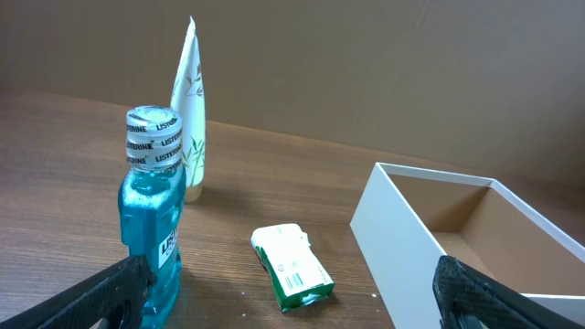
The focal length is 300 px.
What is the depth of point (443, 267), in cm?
9.0
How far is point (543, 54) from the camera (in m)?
0.572
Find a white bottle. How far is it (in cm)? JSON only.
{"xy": [187, 99], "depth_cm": 31.6}
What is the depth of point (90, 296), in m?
0.069
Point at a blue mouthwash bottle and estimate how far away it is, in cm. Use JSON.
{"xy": [151, 195], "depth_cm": 17.5}
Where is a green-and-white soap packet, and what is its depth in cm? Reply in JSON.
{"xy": [303, 284], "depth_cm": 27.3}
